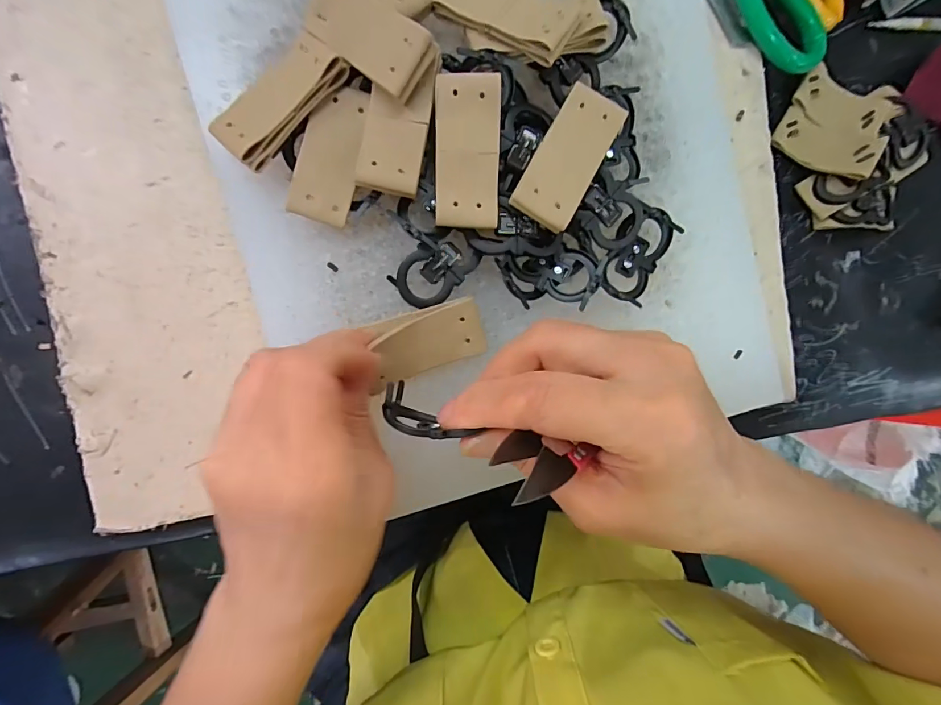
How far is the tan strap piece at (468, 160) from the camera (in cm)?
19.6
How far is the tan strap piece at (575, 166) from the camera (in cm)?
20.3
